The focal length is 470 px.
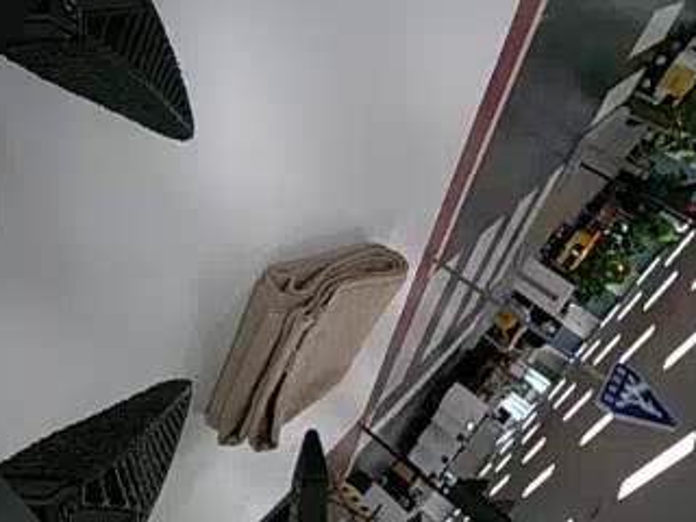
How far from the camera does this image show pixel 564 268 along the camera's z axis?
7915 mm

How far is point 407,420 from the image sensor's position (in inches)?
280.29

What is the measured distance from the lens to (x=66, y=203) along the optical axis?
216 millimetres

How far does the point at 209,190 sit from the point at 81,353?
4.62 inches

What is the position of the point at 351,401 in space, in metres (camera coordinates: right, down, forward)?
(0.007, 0.252, 0.848)

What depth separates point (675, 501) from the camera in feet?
11.575

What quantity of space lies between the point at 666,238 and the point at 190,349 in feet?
31.296

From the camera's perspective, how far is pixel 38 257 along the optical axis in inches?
8.73

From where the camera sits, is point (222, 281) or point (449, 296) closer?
point (222, 281)

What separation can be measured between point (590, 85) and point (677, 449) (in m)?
3.477

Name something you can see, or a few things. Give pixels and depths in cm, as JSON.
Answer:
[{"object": "towel", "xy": [301, 336], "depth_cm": 38.7}]

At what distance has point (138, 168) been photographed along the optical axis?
0.234 meters

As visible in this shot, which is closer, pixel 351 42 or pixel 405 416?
pixel 351 42

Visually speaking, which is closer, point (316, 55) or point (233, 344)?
point (316, 55)

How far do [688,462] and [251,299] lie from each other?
186.11 inches

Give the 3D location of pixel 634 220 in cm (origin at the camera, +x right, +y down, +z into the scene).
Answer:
(511.5, -72.0, 804.8)

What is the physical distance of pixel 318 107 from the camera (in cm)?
31.0

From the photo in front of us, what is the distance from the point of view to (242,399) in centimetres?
41.4
